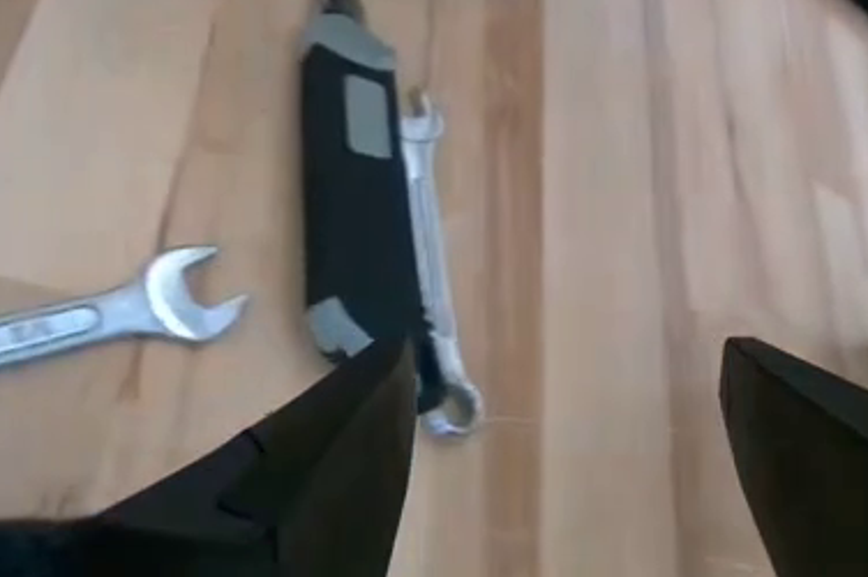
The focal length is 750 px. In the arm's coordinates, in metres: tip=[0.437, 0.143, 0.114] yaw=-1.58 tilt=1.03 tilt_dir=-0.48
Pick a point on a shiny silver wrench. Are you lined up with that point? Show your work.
Shiny silver wrench: at (451, 421)
Going straight down, the gripper lands at: (267, 494)
Offset right in the image ≈ 0.054 m
Offset up in the image ≈ 0.028 m
Image right, in the arm's axes = (cos(yaw), sin(yaw)) = (cos(-1.58), sin(-1.58)) = (-0.009, -1.000)
Image up, in the arm's axes = (-sin(yaw), cos(yaw)) = (1.000, -0.009)
Move = offset right * image right + offset up * image up = 0.054 * (-0.009, -1.000) + 0.028 * (1.000, -0.009) = (0.028, -0.054) m
Target = tip + move = (0.437, 0.143) + (0.028, -0.054) = (0.465, 0.089) m
Length of the move = sqrt(0.028^2 + (-0.054)^2) = 0.061 m
Lined up (within 0.02 m)? 0.061 >= 0.02, so no
